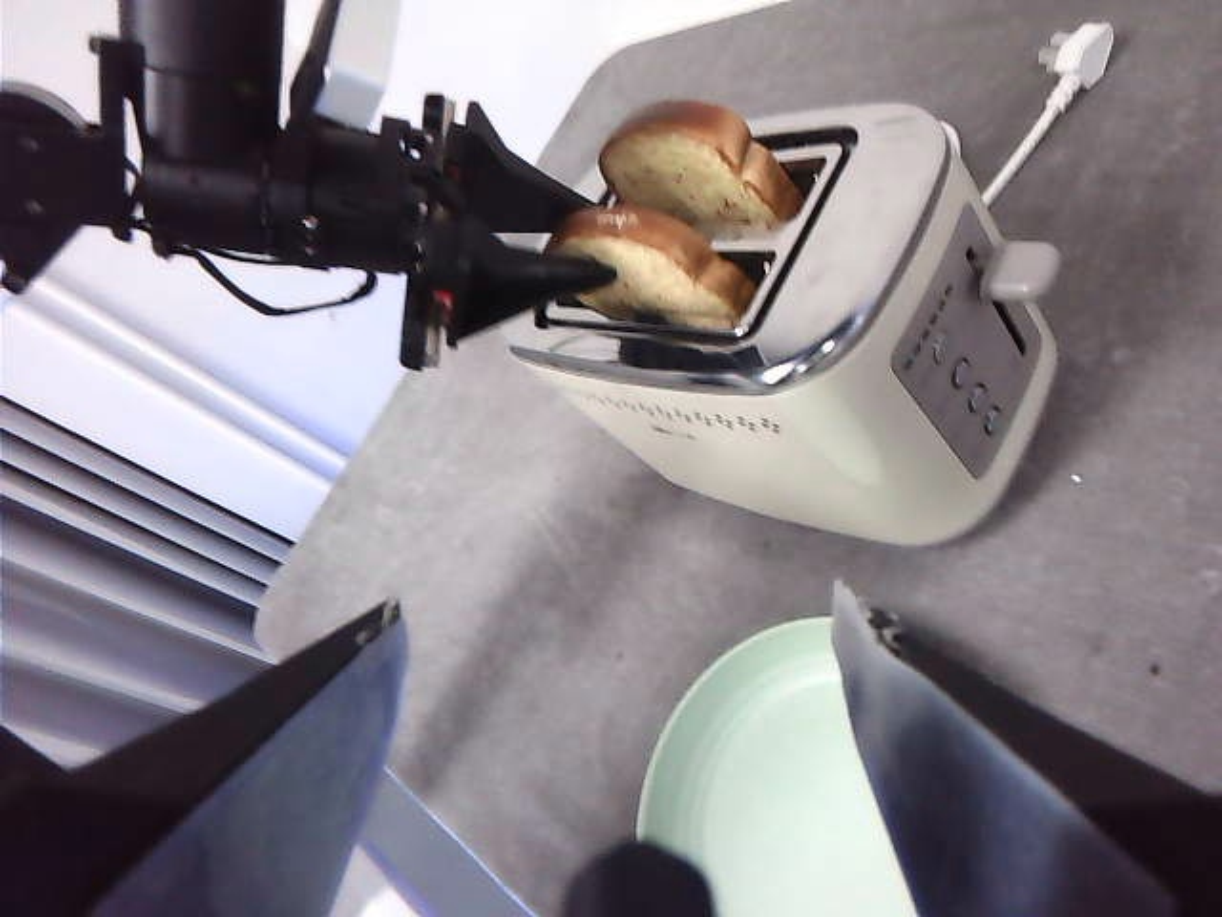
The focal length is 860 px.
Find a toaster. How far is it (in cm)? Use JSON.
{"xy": [867, 405], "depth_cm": 35.8}
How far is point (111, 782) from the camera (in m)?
0.08
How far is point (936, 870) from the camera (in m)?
0.10
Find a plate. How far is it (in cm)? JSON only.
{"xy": [757, 793], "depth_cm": 45.4}
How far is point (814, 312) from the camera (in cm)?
34.8
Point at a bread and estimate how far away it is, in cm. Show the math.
Location: (673, 277)
Edge pixels: (645, 315), (657, 213)
Span in the image = sqrt((657 - 645)**2 + (315 - 213)**2) = 103 px
True span ~ 4.7 cm
Depth = focal length * true span / span in the image = 860 * 4.7 / 103 = 39.2 cm
